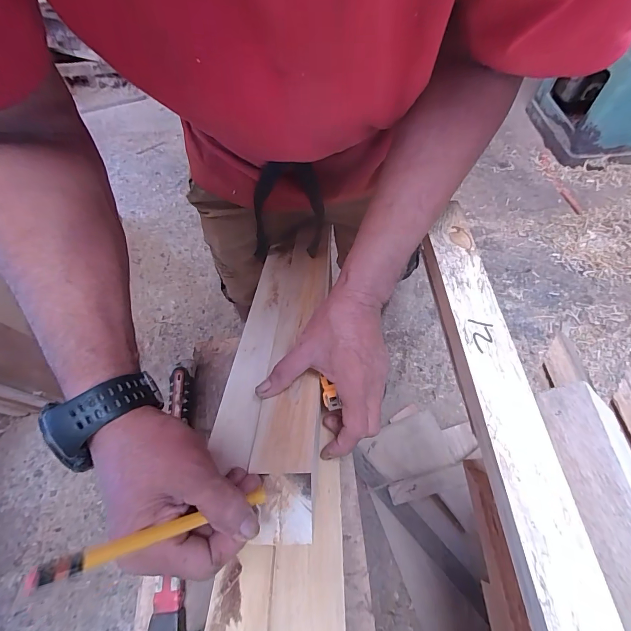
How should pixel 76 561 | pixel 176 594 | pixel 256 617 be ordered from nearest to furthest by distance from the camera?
pixel 76 561
pixel 256 617
pixel 176 594

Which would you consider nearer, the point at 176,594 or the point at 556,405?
the point at 556,405

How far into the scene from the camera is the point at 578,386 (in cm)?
30.4

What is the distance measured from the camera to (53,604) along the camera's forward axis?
870 millimetres

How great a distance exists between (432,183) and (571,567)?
0.309m

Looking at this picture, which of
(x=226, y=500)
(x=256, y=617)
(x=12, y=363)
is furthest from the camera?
(x=12, y=363)

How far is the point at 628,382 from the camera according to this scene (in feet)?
1.033

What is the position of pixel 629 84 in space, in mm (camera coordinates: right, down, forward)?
(1132, -832, 1301)

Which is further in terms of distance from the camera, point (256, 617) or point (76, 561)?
point (256, 617)

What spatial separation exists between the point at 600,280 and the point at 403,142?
1.319 meters

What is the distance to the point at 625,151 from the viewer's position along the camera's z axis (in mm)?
1505

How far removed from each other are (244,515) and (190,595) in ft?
0.798

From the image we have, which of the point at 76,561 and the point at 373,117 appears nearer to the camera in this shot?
the point at 76,561

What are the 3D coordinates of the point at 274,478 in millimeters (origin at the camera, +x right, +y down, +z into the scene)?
(-33, 134, 283)

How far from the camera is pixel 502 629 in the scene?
0.296 metres

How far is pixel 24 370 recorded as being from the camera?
0.935 m

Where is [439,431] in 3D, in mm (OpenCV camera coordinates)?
(349, 329, 983)

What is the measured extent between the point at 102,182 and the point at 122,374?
6.53 inches

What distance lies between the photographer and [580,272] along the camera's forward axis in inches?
49.86

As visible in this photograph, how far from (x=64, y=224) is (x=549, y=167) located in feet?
5.964

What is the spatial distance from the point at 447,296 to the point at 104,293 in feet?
0.996

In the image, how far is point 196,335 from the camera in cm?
121.0

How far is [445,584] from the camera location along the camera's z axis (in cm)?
82.4
